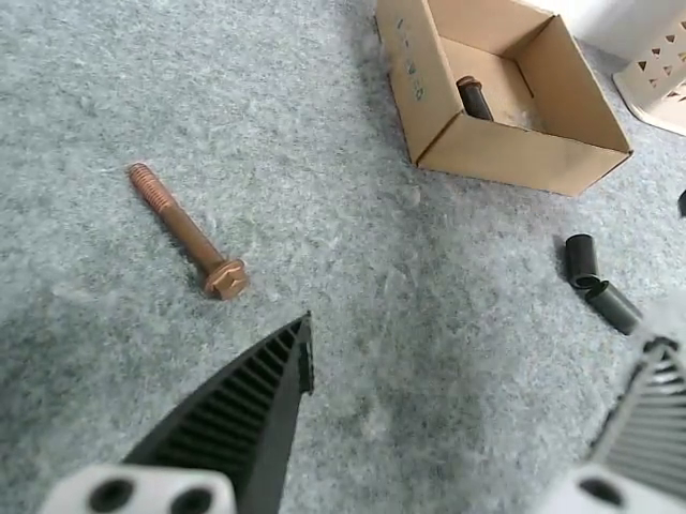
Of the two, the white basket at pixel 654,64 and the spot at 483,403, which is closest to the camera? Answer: the spot at 483,403
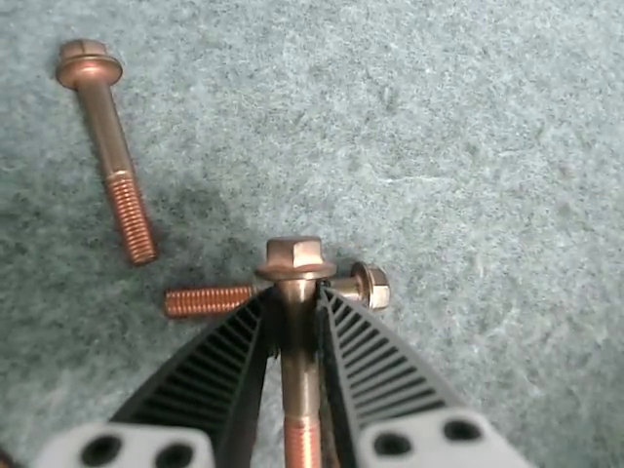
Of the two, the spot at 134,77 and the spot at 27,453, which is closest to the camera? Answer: the spot at 27,453
